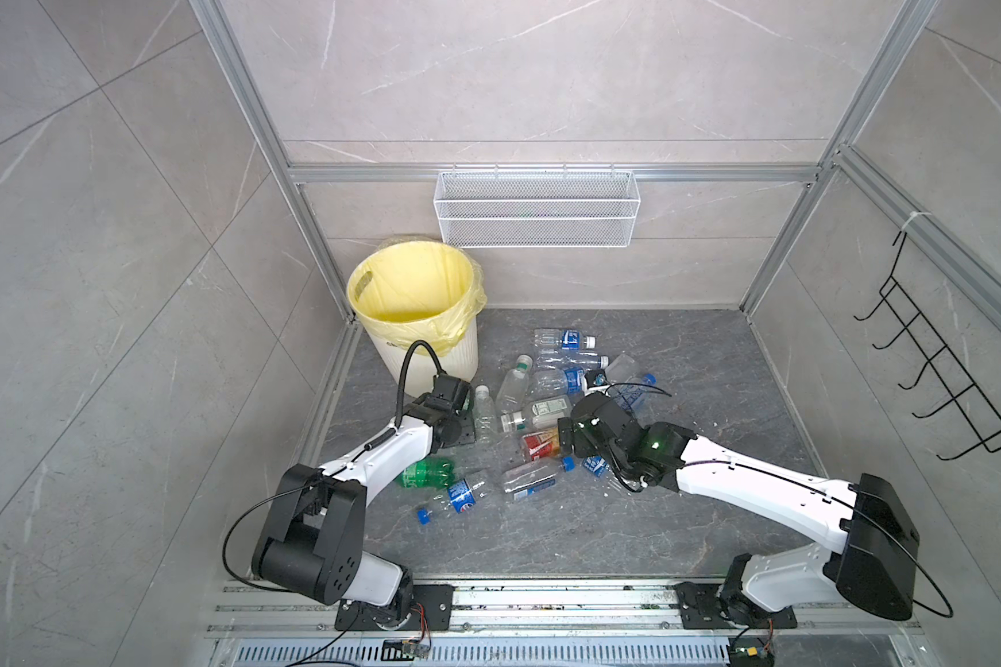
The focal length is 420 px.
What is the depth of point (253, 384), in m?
0.85
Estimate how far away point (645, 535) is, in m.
0.83
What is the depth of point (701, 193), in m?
1.00
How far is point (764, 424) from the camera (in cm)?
99.9
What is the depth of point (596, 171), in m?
0.92
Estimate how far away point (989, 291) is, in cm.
59.4
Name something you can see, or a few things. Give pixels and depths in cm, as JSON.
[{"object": "Pepsi bottle blue cap", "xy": [461, 495], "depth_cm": 82.7}, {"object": "black wire hook rack", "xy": [963, 391], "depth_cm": 64.0}, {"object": "white wire mesh basket", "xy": [466, 205], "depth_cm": 98.5}]
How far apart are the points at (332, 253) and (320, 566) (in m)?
0.89
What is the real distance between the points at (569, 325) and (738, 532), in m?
0.64
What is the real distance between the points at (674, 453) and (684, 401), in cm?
52.7
